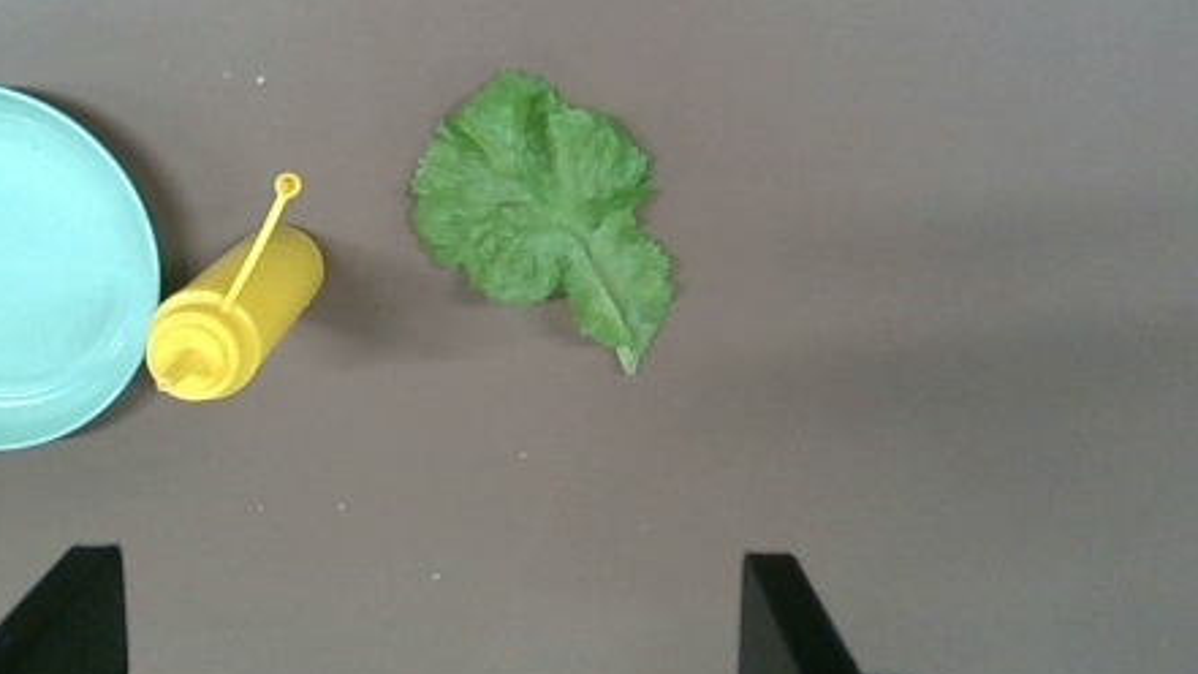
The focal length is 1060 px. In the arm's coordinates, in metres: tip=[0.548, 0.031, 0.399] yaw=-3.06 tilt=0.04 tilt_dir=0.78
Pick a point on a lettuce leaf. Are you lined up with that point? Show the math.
Lettuce leaf: pixel (533, 183)
Where the gripper would land: (505, 205)
Offset right in the picture ~ 0.015 m
Offset up in the picture ~ 0.012 m
Picture right, in the arm's axes = (cos(yaw), sin(yaw)) = (cos(-3.06), sin(-3.06)) = (-0.997, -0.082)
Picture up, in the arm's axes = (-sin(yaw), cos(yaw)) = (0.082, -0.997)
Move = offset right * picture right + offset up * picture up = 0.015 * (-0.997, -0.082) + 0.012 * (0.082, -0.997) = (-0.014, -0.013) m
Goal = tip + move = (0.548, 0.031) + (-0.014, -0.013) = (0.534, 0.018) m
Distance to move = sqrt((-0.014)**2 + (-0.013)**2) = 0.019 m
Lined up (within 0.02 m)? 0.019 < 0.02, so yes
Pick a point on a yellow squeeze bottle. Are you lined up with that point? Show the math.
Yellow squeeze bottle: pixel (218, 327)
Where the gripper would land: (505, 205)
Offset right in the picture ~ -0.109 m
Offset up in the picture ~ -0.026 m
Picture right, in the arm's axes = (cos(yaw), sin(yaw)) = (cos(-3.06), sin(-3.06)) = (-0.997, -0.082)
Picture up, in the arm's axes = (-sin(yaw), cos(yaw)) = (0.082, -0.997)
Move = offset right * picture right + offset up * picture up = -0.109 * (-0.997, -0.082) + (-0.026) * (0.082, -0.997) = (0.107, 0.035) m
Goal = tip + move = (0.548, 0.031) + (0.107, 0.035) = (0.655, 0.066) m
Distance to move = sqrt(0.107**2 + 0.035**2) = 0.113 m
Lined up (within 0.02 m)? 0.113 >= 0.02, so no
